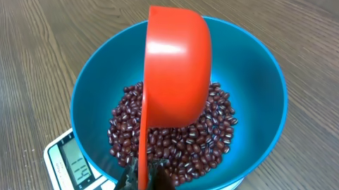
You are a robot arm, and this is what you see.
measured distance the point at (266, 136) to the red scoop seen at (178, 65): 11 cm
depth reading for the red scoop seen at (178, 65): 10 cm
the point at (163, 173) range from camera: 8 cm
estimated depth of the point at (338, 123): 26 cm
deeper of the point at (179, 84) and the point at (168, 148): the point at (168, 148)
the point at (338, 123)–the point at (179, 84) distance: 24 cm
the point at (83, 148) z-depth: 16 cm
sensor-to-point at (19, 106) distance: 31 cm
